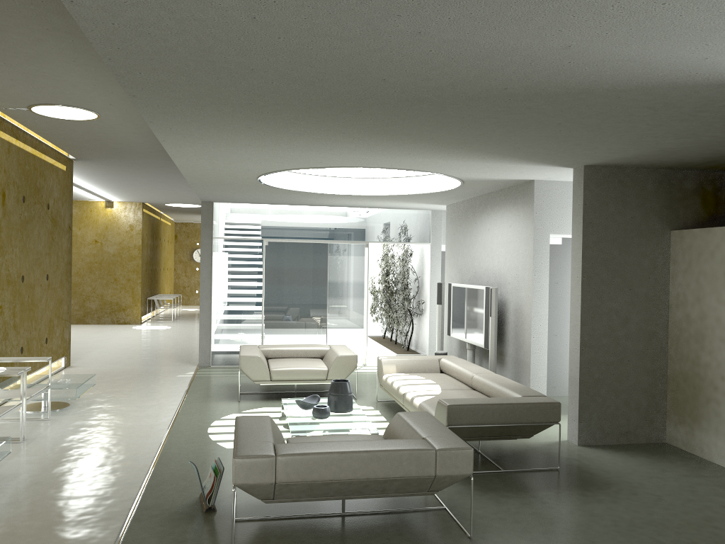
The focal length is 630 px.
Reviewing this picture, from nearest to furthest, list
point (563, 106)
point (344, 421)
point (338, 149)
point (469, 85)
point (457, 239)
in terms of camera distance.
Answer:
point (469, 85), point (563, 106), point (338, 149), point (344, 421), point (457, 239)

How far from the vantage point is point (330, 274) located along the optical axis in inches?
418

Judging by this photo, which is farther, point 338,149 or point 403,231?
point 403,231

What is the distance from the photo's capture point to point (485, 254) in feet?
27.8

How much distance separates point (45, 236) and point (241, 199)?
9.25 ft

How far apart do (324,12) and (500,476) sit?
156 inches

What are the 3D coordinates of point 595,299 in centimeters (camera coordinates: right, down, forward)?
(225, 26, 607)

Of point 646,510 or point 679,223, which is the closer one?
point 646,510

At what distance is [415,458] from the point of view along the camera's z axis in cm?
384

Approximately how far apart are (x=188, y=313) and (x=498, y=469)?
17.2 meters

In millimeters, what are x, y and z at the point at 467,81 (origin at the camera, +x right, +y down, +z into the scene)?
(567, -1028, 3384)

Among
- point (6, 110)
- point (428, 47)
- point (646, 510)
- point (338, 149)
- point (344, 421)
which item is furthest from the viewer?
point (6, 110)

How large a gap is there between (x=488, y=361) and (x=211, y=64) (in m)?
6.09

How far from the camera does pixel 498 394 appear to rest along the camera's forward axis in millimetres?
5929

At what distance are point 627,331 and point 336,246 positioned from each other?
550 centimetres

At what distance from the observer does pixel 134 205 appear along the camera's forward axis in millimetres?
16855

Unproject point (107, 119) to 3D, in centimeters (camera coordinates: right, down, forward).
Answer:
(-289, -173, 711)

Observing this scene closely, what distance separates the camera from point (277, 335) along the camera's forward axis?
10460 millimetres

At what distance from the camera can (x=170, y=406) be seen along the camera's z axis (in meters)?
7.36

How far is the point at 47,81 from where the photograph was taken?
5660mm

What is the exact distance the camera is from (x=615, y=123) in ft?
14.1

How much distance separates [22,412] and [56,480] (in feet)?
4.28

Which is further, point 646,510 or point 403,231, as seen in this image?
point 403,231
